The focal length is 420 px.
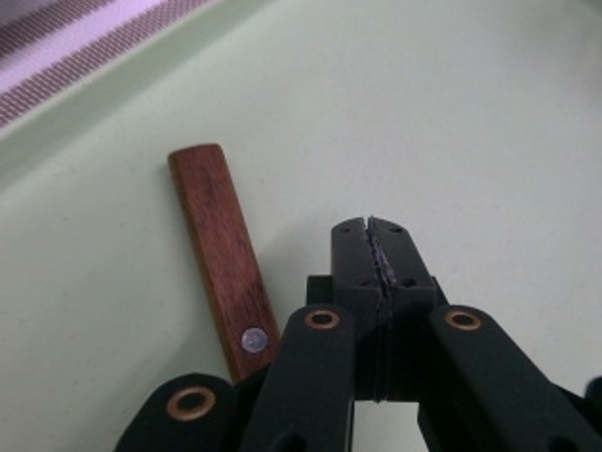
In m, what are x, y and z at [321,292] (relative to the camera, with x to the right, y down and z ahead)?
(0.004, 0.014, 0.085)

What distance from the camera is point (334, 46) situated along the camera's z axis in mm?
175

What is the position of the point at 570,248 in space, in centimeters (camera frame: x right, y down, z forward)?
(10.6, 0.9, 15.4)

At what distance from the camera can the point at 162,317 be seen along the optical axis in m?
0.114

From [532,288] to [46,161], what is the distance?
16.3 cm

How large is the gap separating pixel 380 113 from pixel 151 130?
0.280 feet

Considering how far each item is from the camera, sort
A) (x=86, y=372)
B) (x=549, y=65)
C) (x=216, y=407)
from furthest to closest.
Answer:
(x=549, y=65), (x=86, y=372), (x=216, y=407)

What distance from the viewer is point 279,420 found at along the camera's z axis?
0.163 feet

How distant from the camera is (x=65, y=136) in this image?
128 mm

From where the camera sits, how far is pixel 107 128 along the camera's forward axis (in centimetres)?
13.5

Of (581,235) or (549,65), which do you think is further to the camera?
(549,65)

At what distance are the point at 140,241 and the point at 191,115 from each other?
4.9 centimetres

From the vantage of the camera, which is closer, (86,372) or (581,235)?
(86,372)

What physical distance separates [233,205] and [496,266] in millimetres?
94

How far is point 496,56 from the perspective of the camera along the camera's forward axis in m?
0.198

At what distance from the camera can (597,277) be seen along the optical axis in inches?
5.93

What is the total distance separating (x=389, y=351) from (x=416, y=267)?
17 millimetres

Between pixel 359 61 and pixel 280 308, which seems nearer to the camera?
pixel 280 308

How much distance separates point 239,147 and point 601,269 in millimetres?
145

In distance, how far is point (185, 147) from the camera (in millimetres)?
134

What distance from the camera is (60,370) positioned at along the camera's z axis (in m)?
0.104

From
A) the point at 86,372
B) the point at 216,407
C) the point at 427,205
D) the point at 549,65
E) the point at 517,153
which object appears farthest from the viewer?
the point at 549,65

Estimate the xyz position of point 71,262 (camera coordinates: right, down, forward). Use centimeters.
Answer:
(-6.2, 1.0, 11.5)
